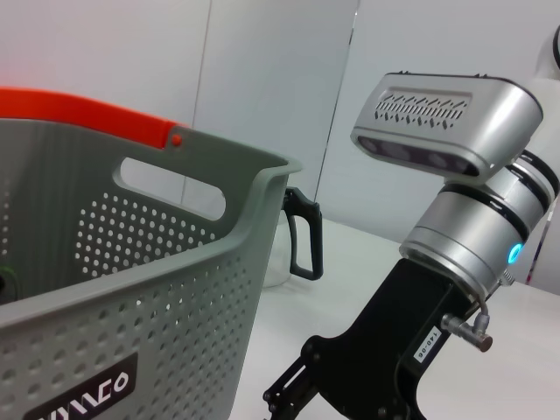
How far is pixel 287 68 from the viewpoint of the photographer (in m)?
0.775

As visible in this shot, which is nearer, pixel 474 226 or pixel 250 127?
pixel 474 226

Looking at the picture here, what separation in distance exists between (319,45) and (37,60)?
0.491m

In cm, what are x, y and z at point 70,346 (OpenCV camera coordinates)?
(-7.8, 5.1, 20.6)

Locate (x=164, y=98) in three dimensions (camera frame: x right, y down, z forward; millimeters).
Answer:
(-120, -125, 580)

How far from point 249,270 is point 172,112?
329mm

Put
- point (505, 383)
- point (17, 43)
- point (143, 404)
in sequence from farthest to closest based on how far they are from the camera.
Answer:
point (505, 383) → point (17, 43) → point (143, 404)

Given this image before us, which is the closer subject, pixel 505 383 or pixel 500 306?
pixel 505 383

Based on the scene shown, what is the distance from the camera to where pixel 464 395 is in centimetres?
47.9

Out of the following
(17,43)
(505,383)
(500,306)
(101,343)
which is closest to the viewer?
(101,343)

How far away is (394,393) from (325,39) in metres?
0.658

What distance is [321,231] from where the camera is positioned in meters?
0.605

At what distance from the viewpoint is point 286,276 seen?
63.3 centimetres

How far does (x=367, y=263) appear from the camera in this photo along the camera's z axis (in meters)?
0.772

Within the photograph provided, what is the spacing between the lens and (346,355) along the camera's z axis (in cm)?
32.1

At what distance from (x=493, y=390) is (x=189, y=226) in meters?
0.319

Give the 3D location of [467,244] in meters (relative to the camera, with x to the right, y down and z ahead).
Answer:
(0.111, 0.018, 0.308)

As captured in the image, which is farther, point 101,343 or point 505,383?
point 505,383

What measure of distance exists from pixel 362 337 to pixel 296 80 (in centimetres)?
56.0

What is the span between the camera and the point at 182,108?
2.003 ft

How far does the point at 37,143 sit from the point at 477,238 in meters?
0.342

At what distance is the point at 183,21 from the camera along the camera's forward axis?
57.2 centimetres

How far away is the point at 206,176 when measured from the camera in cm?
40.2
